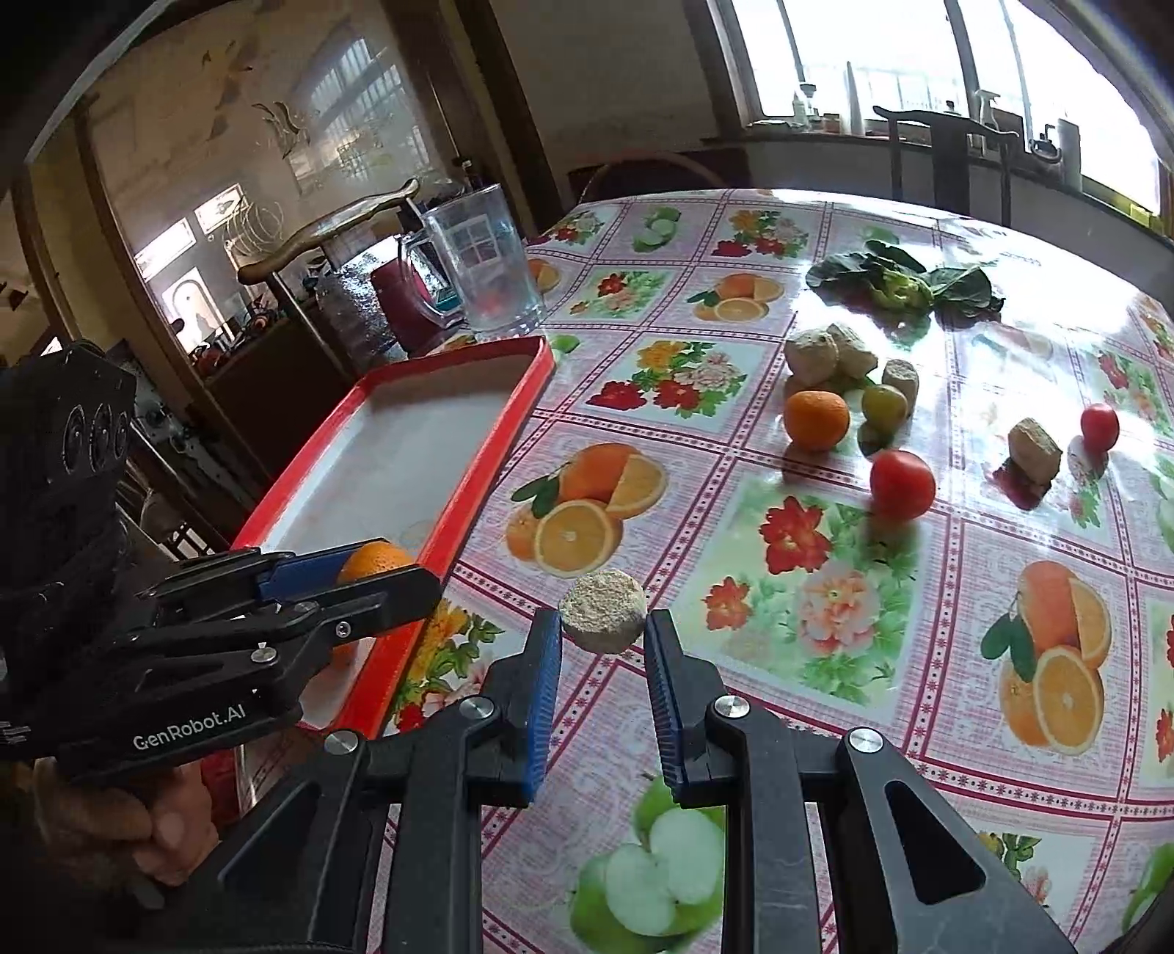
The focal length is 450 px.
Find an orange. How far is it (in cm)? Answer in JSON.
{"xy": [577, 538], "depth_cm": 22.2}
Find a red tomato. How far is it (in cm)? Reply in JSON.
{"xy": [902, 481], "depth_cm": 16.3}
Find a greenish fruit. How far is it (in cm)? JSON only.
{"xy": [886, 409], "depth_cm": 20.2}
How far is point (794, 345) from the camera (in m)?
0.238
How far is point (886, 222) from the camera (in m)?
0.335
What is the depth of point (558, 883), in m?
0.116
